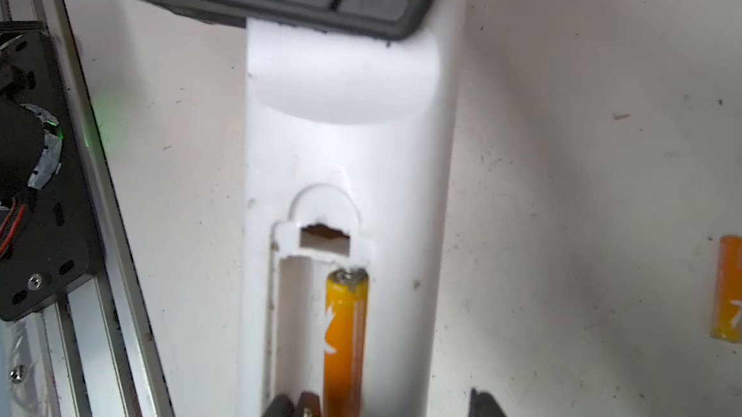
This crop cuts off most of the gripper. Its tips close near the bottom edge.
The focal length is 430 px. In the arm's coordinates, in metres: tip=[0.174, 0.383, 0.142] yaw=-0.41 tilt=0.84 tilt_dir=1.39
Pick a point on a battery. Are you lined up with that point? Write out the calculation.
Battery: pixel (344, 282)
Where the gripper would land if lowered straight down: (377, 415)
Gap right in the image ≈ -0.004 m
Gap up in the image ≈ 0.025 m
Image right, in the arm's axes = (cos(yaw), sin(yaw)) = (cos(-0.41), sin(-0.41)) = (0.917, -0.399)
Image up, in the arm's axes = (-sin(yaw), cos(yaw)) = (0.399, 0.917)
Move = gap right × image right + gap up × image up = -0.004 × (0.917, -0.399) + 0.025 × (0.399, 0.917) = (0.006, 0.025) m
New position = tip + move = (0.174, 0.383) + (0.006, 0.025) = (0.180, 0.408) m
Distance to move = √(0.006² + 0.025²) = 0.026 m
Lined up (within 0.02 m)? 0.026 ≥ 0.02, so no
